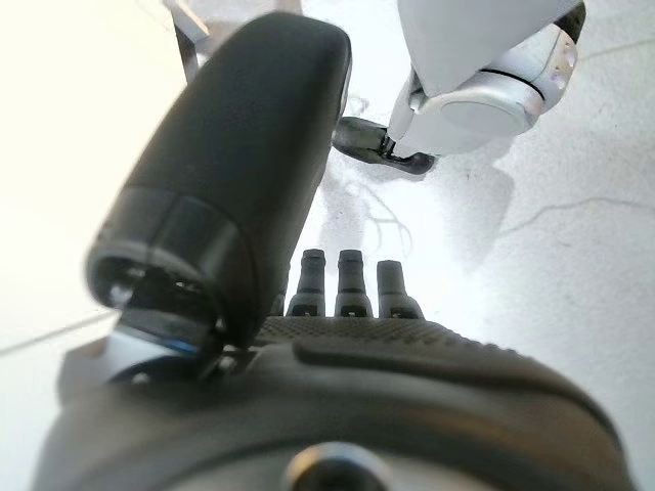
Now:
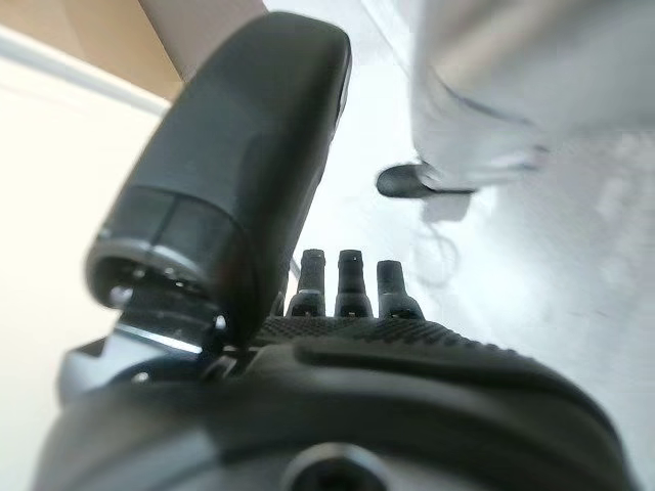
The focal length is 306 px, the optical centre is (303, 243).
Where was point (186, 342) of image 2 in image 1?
moved
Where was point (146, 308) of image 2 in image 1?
on the gripper
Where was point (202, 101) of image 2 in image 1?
on the gripper
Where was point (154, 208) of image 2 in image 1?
on the gripper
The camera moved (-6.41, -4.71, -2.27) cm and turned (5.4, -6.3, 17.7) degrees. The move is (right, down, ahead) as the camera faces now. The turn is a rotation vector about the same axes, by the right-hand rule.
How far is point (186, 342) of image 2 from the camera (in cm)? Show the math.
Same point in image 1: it moved, so can't triangulate
Estimated depth: about 5.4 cm
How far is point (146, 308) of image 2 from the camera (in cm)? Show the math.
Same point in image 1: it moves with the camera, so can't triangulate
Estimated depth: about 5.5 cm
